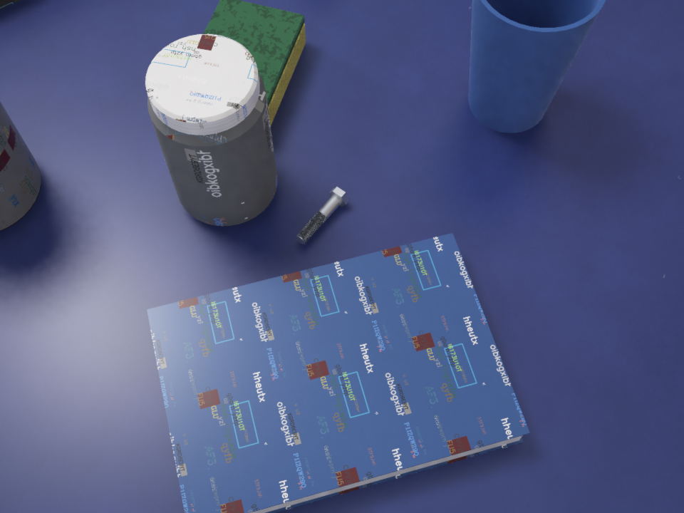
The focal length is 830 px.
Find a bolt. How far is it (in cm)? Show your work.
Position in the image: (323, 214)
Edges: (296, 239), (344, 191)
Size in the image = √((344 - 296)² + (239 - 191)²) = 68 px
Real size ≈ 4.5 cm
Depth = focal length · real size / size in the image = 830 · 4.5 / 68 = 54.9 cm
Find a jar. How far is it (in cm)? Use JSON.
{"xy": [213, 127], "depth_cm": 45.4}
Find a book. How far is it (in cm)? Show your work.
Position in the image: (330, 380)
Edges: (168, 421), (493, 340)
Size in the image = √((493 - 168)² + (421 - 340)²) = 335 px
Real size ≈ 19.3 cm
Depth = focal length · real size / size in the image = 830 · 19.3 / 335 = 47.8 cm
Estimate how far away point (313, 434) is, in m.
0.466
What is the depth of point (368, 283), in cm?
50.8
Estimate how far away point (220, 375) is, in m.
0.482
